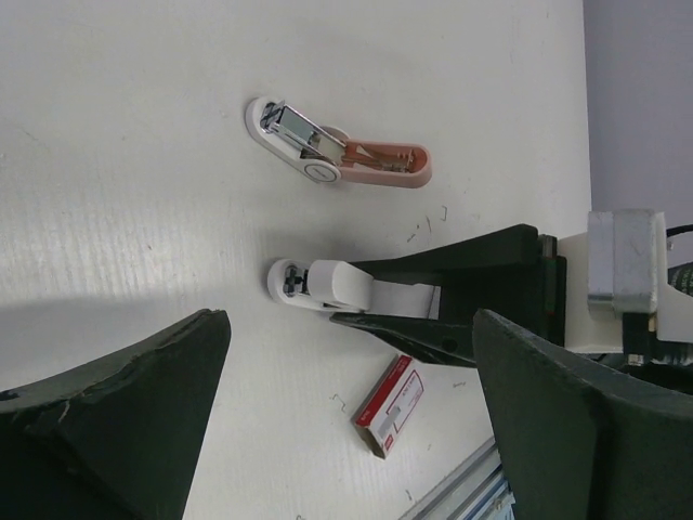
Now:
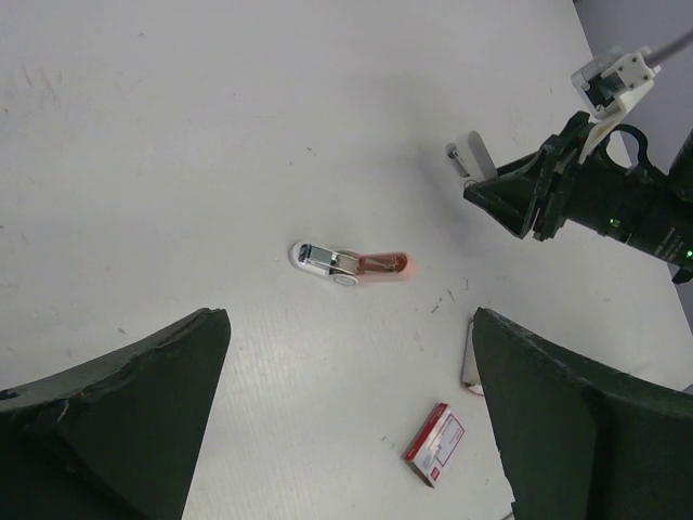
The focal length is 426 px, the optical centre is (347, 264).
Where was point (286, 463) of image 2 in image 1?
hidden
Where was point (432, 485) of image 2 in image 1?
[384, 456]
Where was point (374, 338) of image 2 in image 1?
hidden
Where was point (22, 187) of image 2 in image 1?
out of view
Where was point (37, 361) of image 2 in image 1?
out of view
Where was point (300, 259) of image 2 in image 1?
[262, 124]
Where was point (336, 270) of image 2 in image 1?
[312, 153]
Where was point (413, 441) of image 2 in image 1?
[367, 401]
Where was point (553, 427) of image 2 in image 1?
on the gripper
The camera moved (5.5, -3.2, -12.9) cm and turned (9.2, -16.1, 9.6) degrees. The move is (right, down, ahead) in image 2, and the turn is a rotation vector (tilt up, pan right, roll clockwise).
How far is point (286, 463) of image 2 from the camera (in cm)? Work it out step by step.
In image 1: hidden, so can't triangulate
Estimated depth ≈ 34.4 cm
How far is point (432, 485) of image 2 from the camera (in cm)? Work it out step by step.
In image 1: (384, 456)
Lens distortion: small
Corrected for the turn = (384, 456) rotated by (-9.2, 16.1, -9.6) degrees = (566, 545)
Parallax in x = 566 - 432 = 134 px
Pixels from centre = 566 - 347 = 219 px
Depth = (focal length × move right - pixels from centre × move ahead) / parallax = (426 × 5.5 - 219 × (-12.9)) / 134 = (2343 - (-2825.1)) / 134 = 5168.1 / 134 = 38.6 cm
